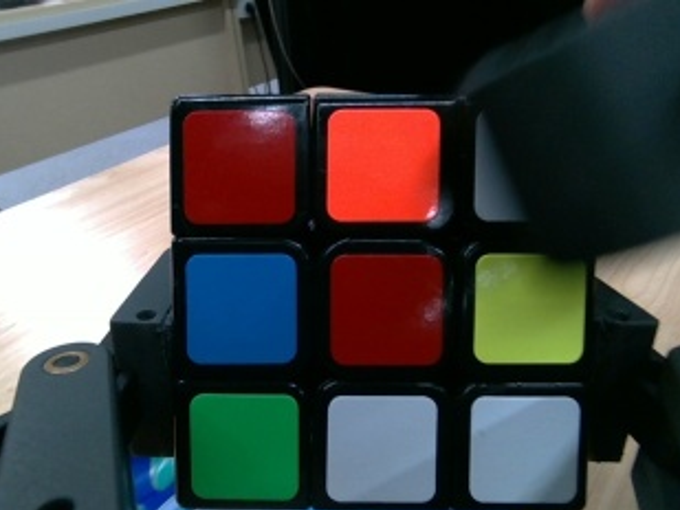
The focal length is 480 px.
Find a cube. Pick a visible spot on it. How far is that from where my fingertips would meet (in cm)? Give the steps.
Where the fingertips would meet: pixel (350, 272), depth ≈ 11.2 cm
Cube: pixel (381, 319), depth ≈ 6.7 cm
Ahead = object depth - fingertip depth = 6.7 - 11.2 = -4.5 cm
Right of the fingertips ≈ 0.0 cm
Down from the fingertips ≈ 0.6 cm
Total distance = √(ahead² + right² + down²) = √((-4.5)² + 0.0² + 0.6²) = 4.5 cm
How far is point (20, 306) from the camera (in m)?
0.319
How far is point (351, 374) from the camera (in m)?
0.068
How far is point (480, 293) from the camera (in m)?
0.065
